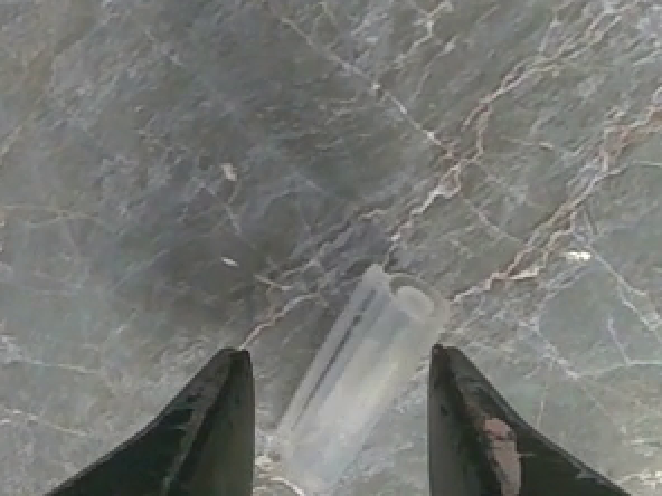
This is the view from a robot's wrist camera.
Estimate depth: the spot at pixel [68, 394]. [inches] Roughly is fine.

7 inches or so.

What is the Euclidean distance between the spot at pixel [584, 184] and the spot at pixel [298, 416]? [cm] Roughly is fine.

Roughly 6 centimetres.

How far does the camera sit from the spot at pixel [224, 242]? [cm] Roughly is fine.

15 centimetres or so.

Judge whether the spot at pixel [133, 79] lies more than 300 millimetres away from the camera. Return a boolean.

false

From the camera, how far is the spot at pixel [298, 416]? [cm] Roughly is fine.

17 centimetres or so.

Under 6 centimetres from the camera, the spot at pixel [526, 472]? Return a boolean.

false

